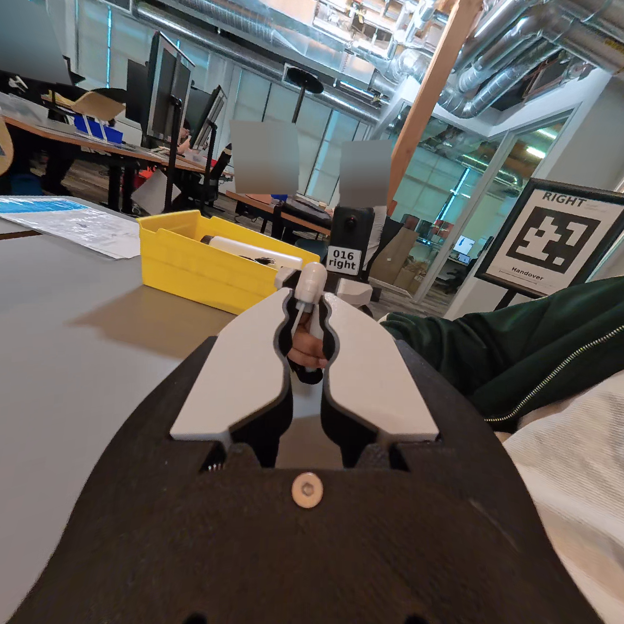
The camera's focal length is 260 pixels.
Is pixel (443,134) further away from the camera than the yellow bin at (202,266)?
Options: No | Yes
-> Yes
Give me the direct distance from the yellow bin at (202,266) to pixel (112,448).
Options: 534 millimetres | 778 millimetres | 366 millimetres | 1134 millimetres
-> 366 millimetres
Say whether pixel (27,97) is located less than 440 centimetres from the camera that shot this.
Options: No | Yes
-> Yes
